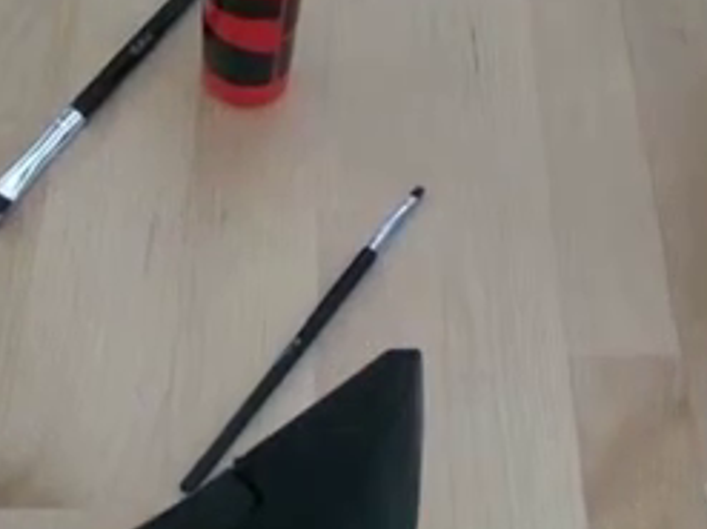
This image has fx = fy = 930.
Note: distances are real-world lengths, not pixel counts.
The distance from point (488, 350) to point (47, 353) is 15 cm.
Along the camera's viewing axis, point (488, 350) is 34 cm out.
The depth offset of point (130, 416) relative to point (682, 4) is -12 cm.
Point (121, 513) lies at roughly 30 cm from the camera.
